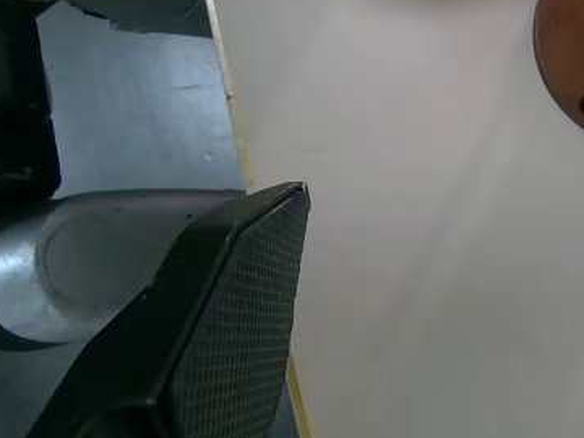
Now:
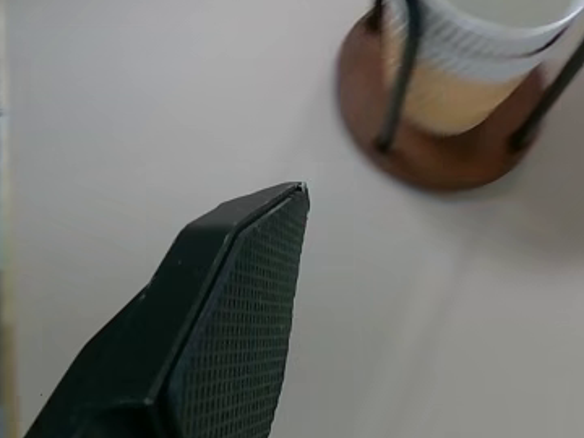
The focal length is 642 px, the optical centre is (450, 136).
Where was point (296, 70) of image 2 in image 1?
[493, 26]
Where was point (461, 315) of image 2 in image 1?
out of view
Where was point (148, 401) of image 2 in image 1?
on the gripper
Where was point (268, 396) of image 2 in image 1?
on the gripper
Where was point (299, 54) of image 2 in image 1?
[495, 8]
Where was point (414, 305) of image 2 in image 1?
out of view
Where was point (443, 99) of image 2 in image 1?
out of view
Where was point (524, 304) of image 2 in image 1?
out of view
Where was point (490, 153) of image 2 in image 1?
out of view
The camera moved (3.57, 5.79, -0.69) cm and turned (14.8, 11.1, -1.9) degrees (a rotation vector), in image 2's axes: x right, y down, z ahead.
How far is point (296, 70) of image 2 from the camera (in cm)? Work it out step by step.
Match in image 1: (493, 26)
Lens distortion: small
Without the rotation = (493, 26) rotated by (-14.8, -11.1, 1.9) degrees = (368, 193)
Parallax in y = 193 − 70 = 123 px
Pixels from centre = 193 − 136 = 57 px
Depth = (focal length × move down − pixels from centre × move ahead) / parallax = (642 × 5.79 − 57 × (-0.69)) / 123 = (3717.18 − (-39.33)) / 123 = 3756.51 / 123 = 30.5 cm
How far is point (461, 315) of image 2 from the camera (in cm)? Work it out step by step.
Match in image 1: out of view, so can't triangulate
Estimated depth ≈ 28.4 cm
